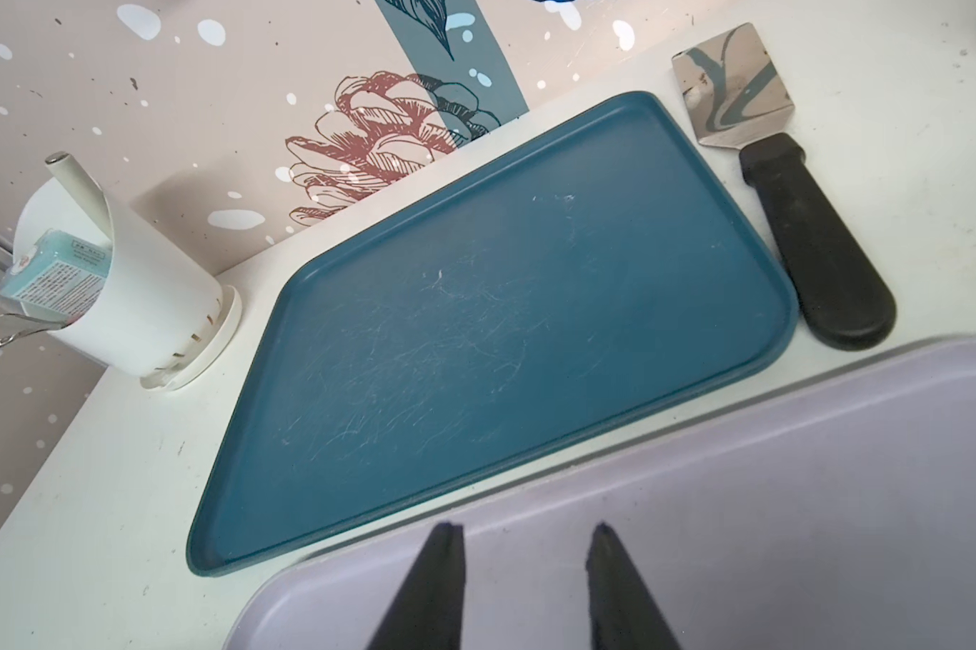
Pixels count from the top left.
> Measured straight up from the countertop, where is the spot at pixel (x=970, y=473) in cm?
About 0.0 cm
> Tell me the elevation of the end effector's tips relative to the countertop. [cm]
About 11.7 cm
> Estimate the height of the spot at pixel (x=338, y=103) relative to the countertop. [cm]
About 9.2 cm
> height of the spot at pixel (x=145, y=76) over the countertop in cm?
About 19.9 cm
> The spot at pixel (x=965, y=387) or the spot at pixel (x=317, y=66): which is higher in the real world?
The spot at pixel (x=317, y=66)
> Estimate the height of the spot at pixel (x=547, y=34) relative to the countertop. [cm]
About 5.1 cm
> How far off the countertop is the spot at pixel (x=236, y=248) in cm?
About 1.8 cm
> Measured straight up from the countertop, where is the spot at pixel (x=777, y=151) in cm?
About 2.1 cm
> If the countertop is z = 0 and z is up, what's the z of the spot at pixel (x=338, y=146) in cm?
About 5.8 cm
